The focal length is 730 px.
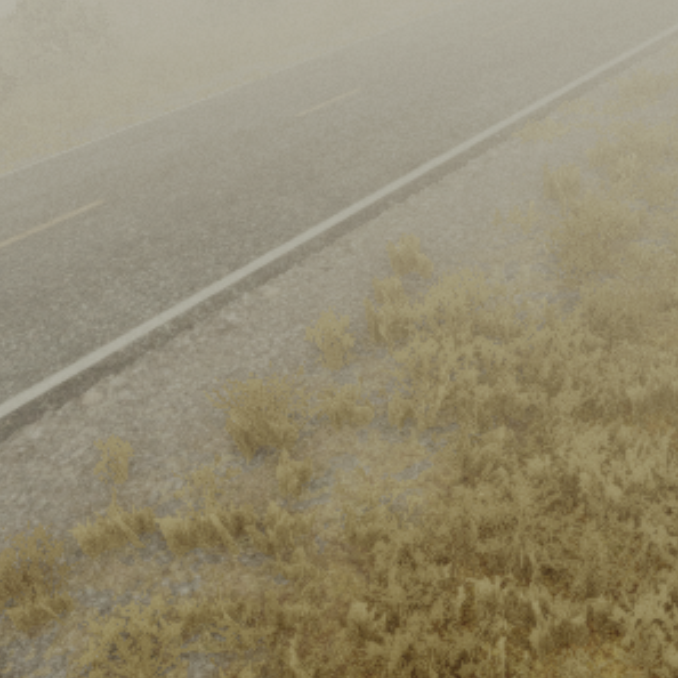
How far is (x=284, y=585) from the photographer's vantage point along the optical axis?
16.1ft

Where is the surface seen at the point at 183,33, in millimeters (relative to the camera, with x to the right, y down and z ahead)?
(-4668, -9220, 22432)

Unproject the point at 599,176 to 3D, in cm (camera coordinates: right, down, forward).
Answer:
(347, -214, 975)

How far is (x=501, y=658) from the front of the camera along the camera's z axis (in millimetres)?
4001

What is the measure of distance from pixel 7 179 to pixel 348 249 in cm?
739

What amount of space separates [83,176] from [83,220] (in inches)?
83.5

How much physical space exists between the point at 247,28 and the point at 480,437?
18.6 metres

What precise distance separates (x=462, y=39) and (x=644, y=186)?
878cm

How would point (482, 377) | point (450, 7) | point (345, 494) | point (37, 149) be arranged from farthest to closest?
1. point (450, 7)
2. point (37, 149)
3. point (482, 377)
4. point (345, 494)

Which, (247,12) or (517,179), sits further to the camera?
(247,12)

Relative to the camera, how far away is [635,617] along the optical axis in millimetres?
3979

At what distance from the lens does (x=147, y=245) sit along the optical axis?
30.9 feet

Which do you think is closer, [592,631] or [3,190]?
[592,631]

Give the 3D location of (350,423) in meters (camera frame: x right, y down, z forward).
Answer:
(0.10, 0.72, 6.14)

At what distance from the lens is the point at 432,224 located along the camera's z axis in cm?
925

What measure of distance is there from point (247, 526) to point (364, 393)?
1.92 meters

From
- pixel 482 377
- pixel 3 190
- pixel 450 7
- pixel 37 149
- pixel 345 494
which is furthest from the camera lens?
pixel 450 7

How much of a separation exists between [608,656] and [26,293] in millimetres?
7319

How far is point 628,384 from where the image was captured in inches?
242

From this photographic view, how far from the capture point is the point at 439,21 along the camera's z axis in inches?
749

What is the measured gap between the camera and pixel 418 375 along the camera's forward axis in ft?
20.1

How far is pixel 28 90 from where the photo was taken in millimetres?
19059

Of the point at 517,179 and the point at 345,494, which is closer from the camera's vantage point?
the point at 345,494
